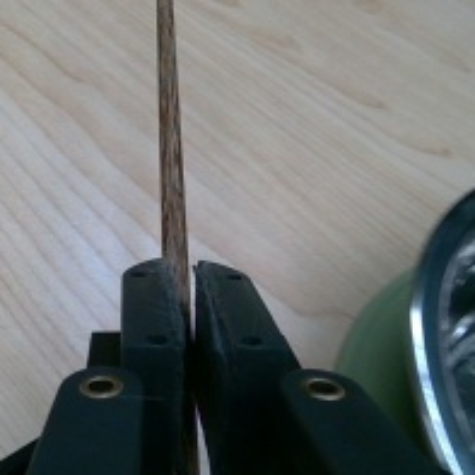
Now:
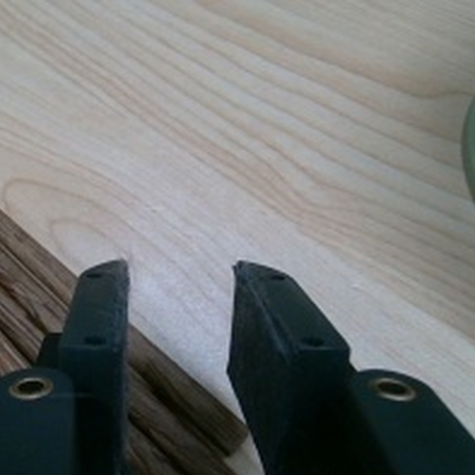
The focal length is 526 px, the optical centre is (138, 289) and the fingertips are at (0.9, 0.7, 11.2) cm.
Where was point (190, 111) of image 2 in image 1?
[64, 307]
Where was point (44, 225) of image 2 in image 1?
out of view
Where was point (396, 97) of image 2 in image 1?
[279, 311]
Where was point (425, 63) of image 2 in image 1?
[315, 268]
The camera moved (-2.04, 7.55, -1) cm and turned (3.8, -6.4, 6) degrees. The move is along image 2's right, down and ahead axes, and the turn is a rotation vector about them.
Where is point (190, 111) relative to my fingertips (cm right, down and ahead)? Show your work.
Same point in image 1: (64, 307)
Lens distortion: small
Corrected for the turn = (64, 307) rotated by (-3.8, 6.4, -6) degrees = (127, 346)
Parallax in y = 346 - 111 = 235 px
Pixels from centre = 346 - 289 = 57 px
Depth = (focal length · move down - pixels from centre · move ahead) / parallax = (526 · 7.55 - 57 · (-1)) / 235 = (3971.3 - (-57)) / 235 = 4028.3 / 235 = 17.1 cm
Right of the camera = (x - centre x) · depth / focal length = (190 - 138) · 17.1 / 526 = 1.7 cm
Down from the camera = (y - centre y) · depth / focal length = (111 - 289) · 17.1 / 526 = -5.8 cm
From the fingertips = (right, down, depth) - fingertips = (1.7, -5.8, 17.1) - (0.9, 0.7, 11.2) = (0.8, -6.5, 5.9) cm
Is that point where the fingertips would close? no
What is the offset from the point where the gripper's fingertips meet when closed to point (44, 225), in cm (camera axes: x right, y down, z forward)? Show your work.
Same point in image 1: out of view, so can't triangulate
Depth ≈ 14.7 cm
Right of the camera = (x - centre x) · depth / focal length = (44 - 138) · 14.7 / 526 = -2.6 cm
Down from the camera = (y - centre y) · depth / focal length = (225 - 289) · 14.7 / 526 = -1.8 cm
From the fingertips = (right, down, depth) - fingertips = (-2.6, -1.8, 14.7) - (0.9, 0.7, 11.2) = (-3.5, -2.5, 3.5) cm
Is that point where the fingertips would close? no
